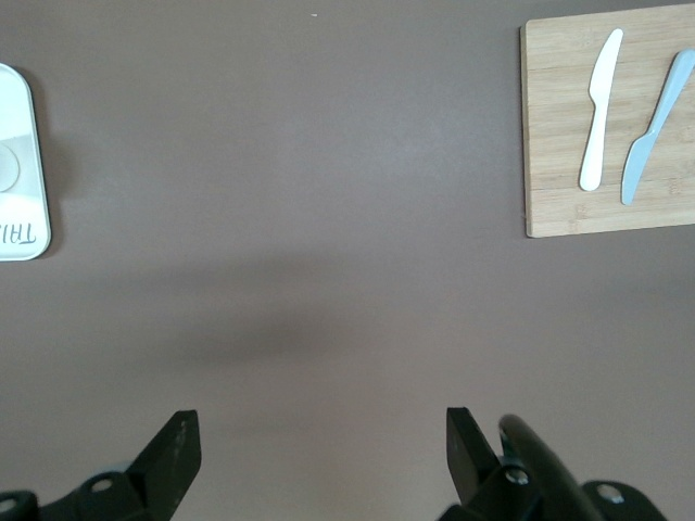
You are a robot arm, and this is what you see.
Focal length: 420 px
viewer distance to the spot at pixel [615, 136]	18 inches
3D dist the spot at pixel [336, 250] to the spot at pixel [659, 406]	18 inches
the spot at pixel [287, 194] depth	19 inches
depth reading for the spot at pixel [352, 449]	21 inches
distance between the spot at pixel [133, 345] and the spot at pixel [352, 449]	12 inches
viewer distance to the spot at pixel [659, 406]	21 inches
